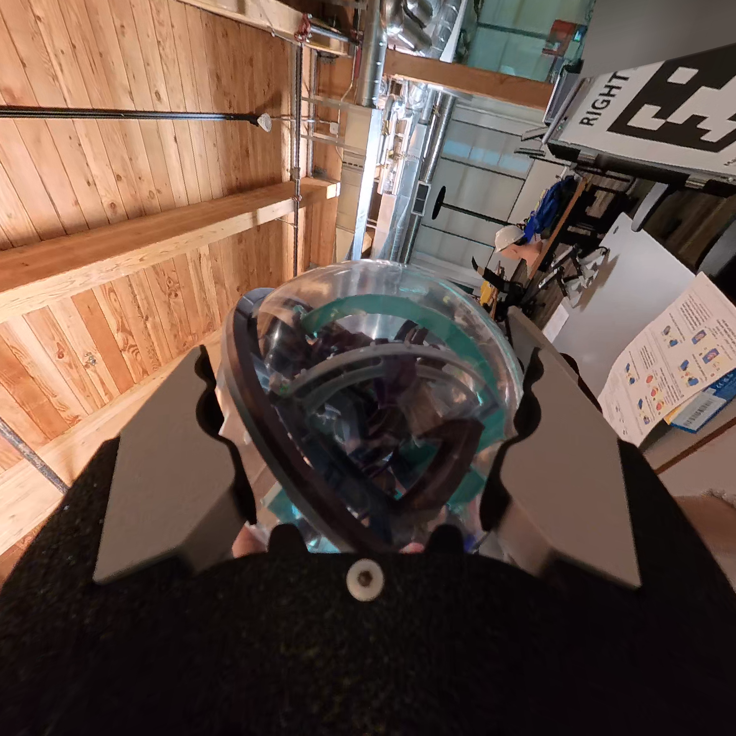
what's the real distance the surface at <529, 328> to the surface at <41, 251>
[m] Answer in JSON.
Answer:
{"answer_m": 2.43}
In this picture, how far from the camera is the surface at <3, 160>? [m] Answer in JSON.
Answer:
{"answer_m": 1.47}
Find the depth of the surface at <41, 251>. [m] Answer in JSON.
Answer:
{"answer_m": 1.64}
